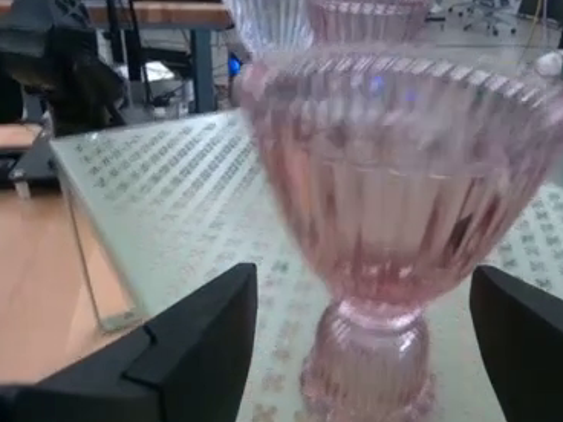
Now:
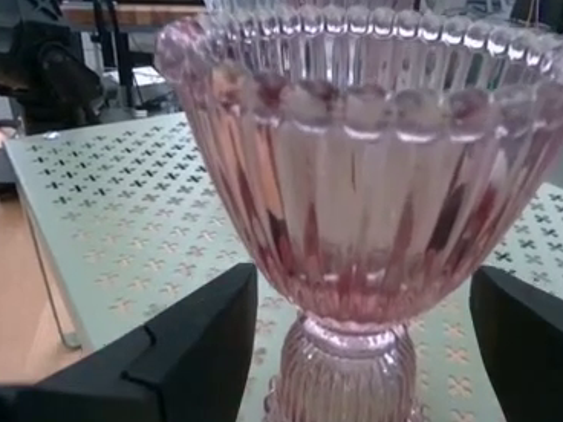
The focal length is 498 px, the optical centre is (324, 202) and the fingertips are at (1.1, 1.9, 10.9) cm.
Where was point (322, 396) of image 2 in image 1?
[352, 367]
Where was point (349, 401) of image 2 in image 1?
[375, 371]
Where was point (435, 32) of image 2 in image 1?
[444, 68]
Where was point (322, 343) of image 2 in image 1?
[353, 323]
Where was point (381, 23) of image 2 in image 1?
[400, 60]
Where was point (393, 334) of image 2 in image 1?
[414, 316]
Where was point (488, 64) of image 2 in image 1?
[489, 98]
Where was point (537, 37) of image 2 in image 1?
[531, 76]
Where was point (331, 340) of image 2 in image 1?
[361, 321]
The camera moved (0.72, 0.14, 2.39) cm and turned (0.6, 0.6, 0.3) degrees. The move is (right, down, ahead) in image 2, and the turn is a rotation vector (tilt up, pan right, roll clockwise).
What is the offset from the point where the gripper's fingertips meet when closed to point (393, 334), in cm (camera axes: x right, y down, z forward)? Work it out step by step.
In image 1: (414, 316)
Lens distortion: small
Corrected for the turn = (414, 316) rotated by (-0.6, -0.6, -0.3) degrees = (409, 321)
Disparity in x = 409 − 393 = 16 px
Pixels from centre = 409 − 324 = 85 px
Depth = (focal length × move right − pixels from centre × move ahead) / disparity = (498 × 0.72 − 85 × 2.39) / 16 = (358.56 − 203.15) / 16 = 155.41 / 16 = 9.7 cm
Right of the camera = (x − centre x) × depth / focal length = (393 − 324) × 9.7 / 498 = 1.3 cm
Down from the camera = (y − centre y) × depth / focal length = (334 − 202) × 9.7 / 498 = 2.6 cm
From the fingertips = (right, down, depth) − fingertips = (1.3, 2.6, 9.7) − (1.1, 1.9, 10.9) = (0.2, 0.7, -1.2) cm
Between the fingers? yes
